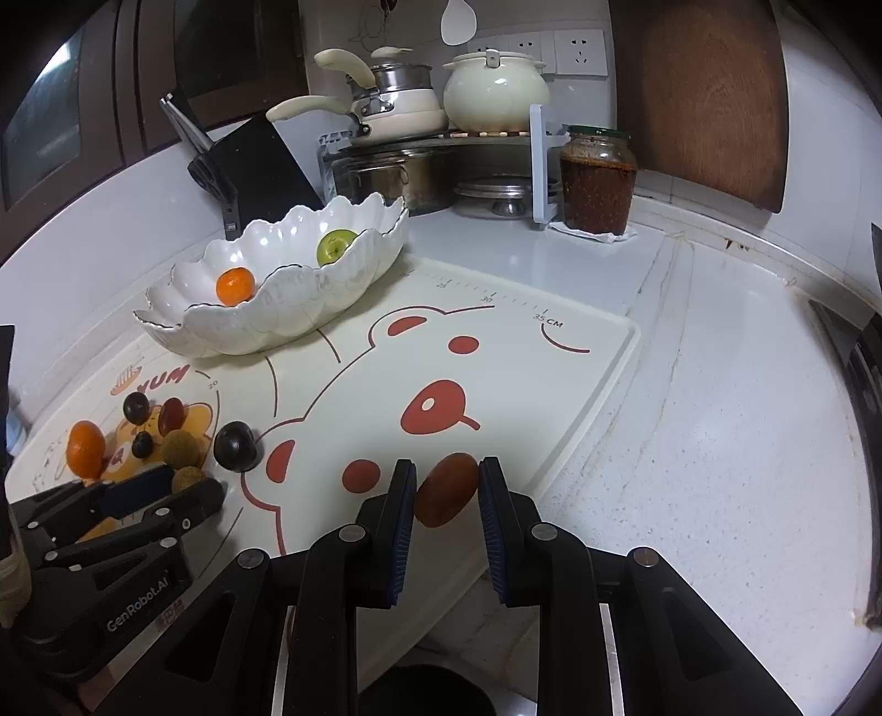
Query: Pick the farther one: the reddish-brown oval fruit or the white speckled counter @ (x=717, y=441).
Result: the white speckled counter
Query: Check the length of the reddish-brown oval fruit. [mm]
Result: 31 millimeters
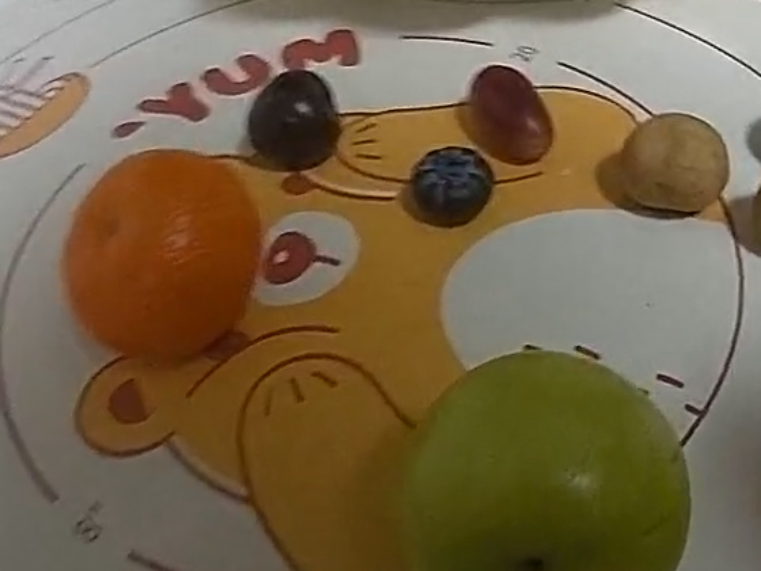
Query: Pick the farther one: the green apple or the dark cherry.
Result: the dark cherry
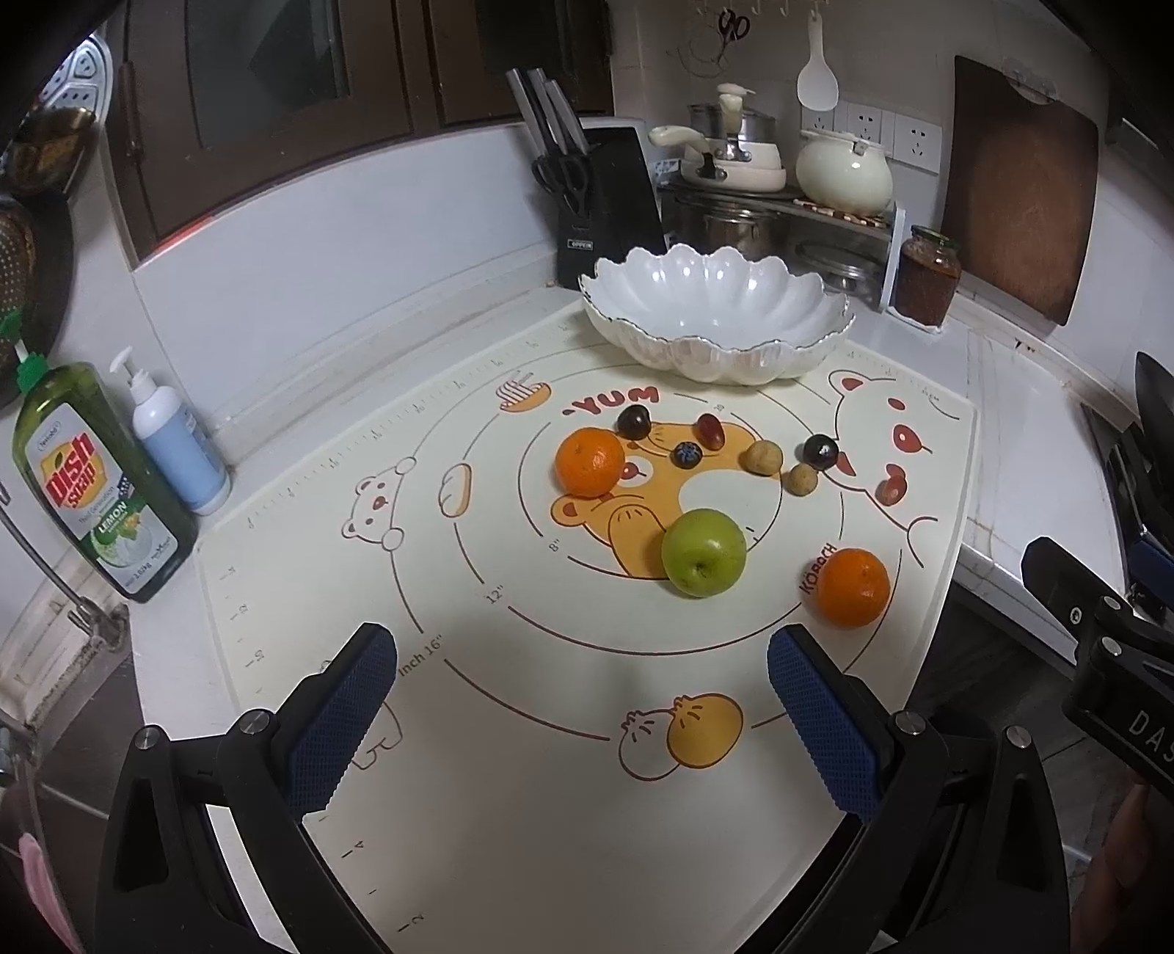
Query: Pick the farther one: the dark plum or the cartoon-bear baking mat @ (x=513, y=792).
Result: the dark plum
